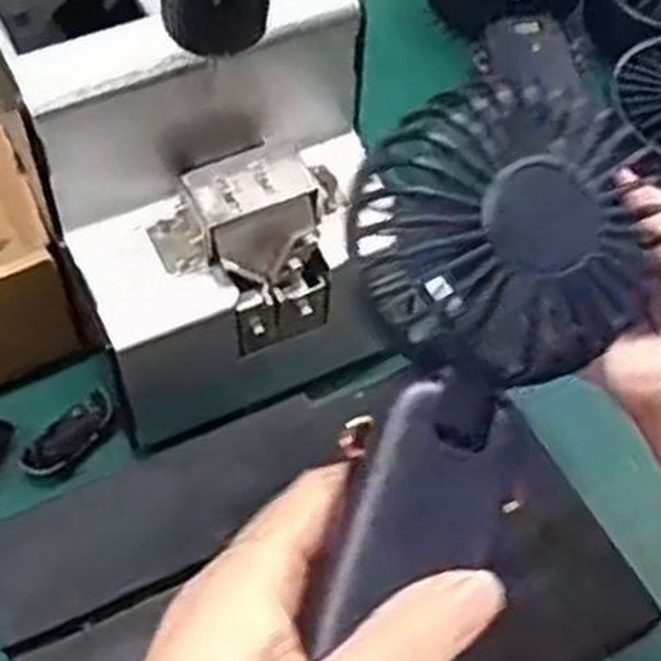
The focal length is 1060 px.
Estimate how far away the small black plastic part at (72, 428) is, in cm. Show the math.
Edges: (27, 475), (111, 400)
Actual size ≈ 4.5 cm
Size in pixels = √((111 − 27)² + (475 − 400)²) = 113 px
Depth = focal length × actual size ÷ size in pixels = 1060 × 4.5 ÷ 113 = 42.2 cm
